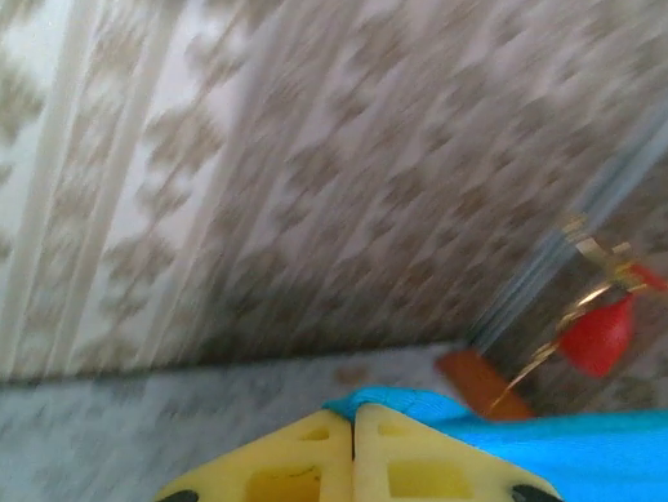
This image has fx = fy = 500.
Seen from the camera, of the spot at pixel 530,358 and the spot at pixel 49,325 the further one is the spot at pixel 530,358.
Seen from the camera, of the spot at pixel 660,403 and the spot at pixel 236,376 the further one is the spot at pixel 660,403.
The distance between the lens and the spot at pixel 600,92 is 67.4 cm.
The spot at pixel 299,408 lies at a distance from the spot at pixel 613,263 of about 49.7 cm.
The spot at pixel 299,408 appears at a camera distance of 65.4 cm.
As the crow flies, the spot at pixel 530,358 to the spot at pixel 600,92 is 49.8 cm.
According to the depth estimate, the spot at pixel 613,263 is 72.7 cm from the camera.
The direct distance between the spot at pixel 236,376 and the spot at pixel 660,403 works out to 65.3 cm.
